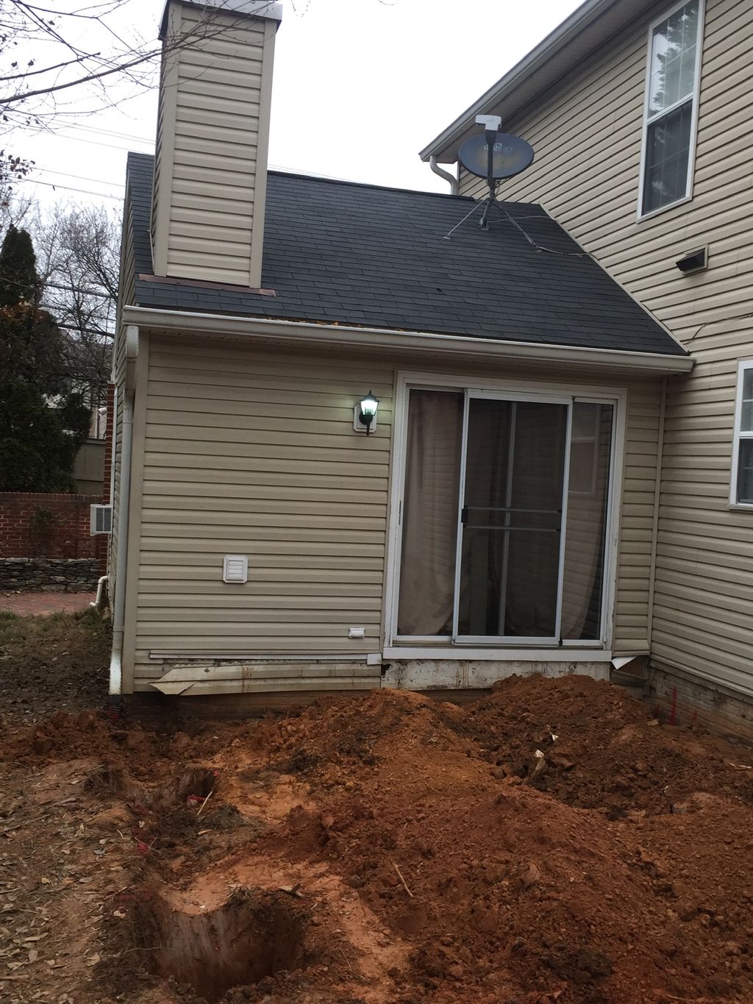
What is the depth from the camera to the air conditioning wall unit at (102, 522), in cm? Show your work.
Edges: (100, 504), (100, 535)
Physical size parallel to the image plane ≈ 35.0 cm
Apparent size = 535 - 504 = 31 px
Focal length ≈ 820 px
Distance = focal length * physical size / apparent size = 820 * 35.0 / 31 = 925.8 cm
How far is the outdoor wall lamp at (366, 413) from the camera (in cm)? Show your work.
Edges: (370, 391), (363, 433)
Physical size parallel to the image plane ≈ 31.4 cm
Apparent size = sqrt((370 - 363)^2 + (433 - 391)^2) = 43 px
Distance = focal length * physical size / apparent size = 820 * 31.4 / 43 = 598.8 cm
